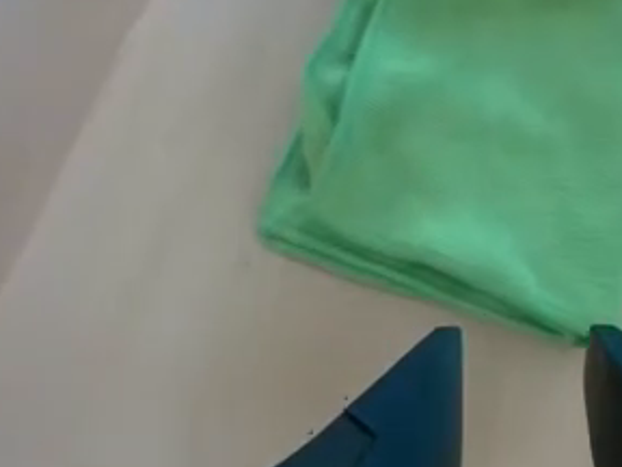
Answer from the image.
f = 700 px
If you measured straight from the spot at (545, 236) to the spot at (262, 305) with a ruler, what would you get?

122 mm

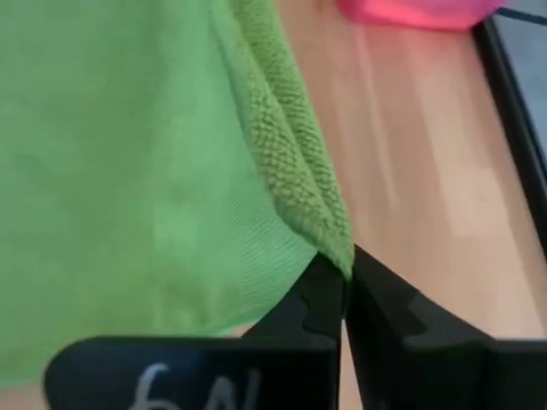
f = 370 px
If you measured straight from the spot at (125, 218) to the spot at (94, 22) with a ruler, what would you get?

153 mm

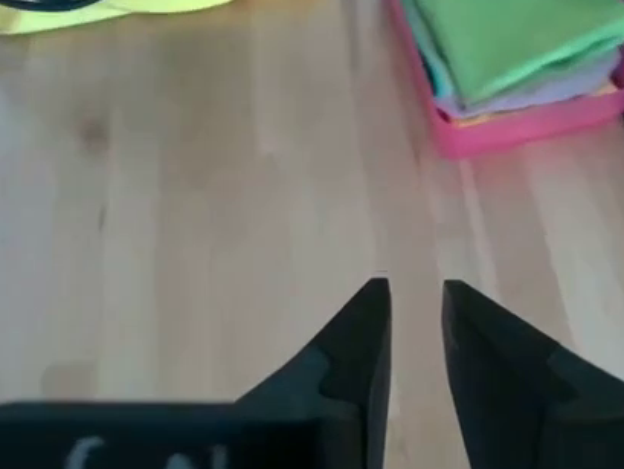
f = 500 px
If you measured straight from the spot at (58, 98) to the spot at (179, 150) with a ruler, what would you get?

144 mm

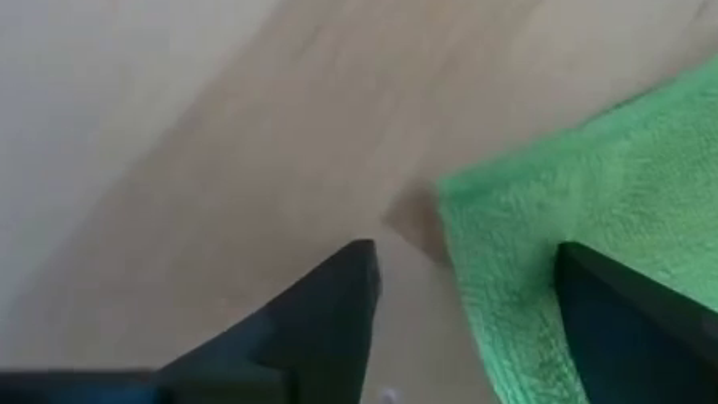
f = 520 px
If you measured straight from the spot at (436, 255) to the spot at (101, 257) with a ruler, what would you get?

65 mm

